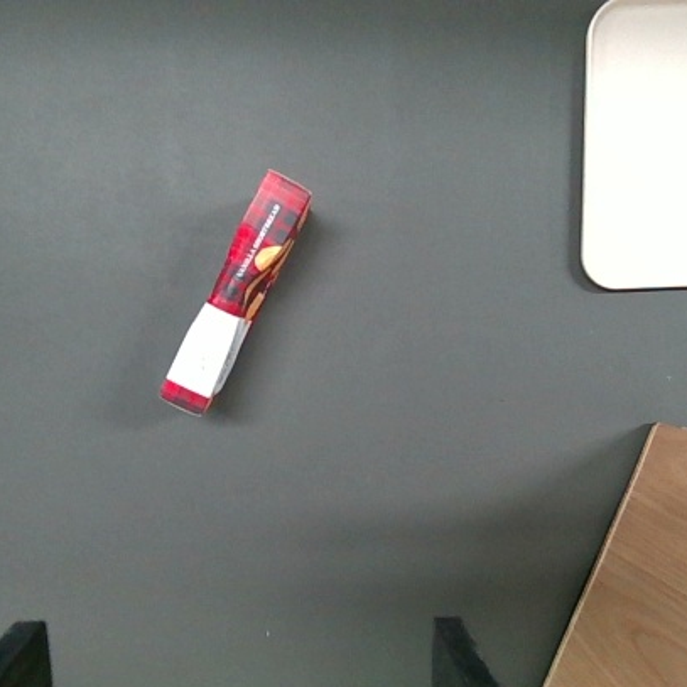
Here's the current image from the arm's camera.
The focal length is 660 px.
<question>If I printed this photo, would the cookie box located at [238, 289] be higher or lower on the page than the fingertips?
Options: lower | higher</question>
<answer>higher</answer>
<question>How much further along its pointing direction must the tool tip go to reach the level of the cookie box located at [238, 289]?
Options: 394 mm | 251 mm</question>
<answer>394 mm</answer>
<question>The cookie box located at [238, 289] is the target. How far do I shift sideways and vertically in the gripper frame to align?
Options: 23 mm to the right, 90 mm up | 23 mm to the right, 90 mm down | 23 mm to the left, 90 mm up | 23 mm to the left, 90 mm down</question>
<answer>23 mm to the left, 90 mm up</answer>
